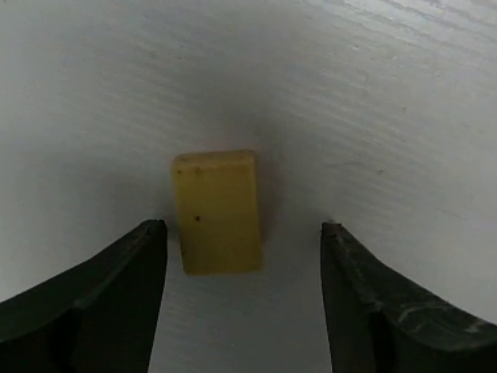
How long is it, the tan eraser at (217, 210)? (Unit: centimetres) 3.4 cm
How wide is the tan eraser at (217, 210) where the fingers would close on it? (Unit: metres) 0.022 m
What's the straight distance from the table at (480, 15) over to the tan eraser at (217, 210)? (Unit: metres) 0.085 m
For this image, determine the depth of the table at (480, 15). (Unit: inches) 5.2 in
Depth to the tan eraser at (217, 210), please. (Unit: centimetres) 13.7 cm
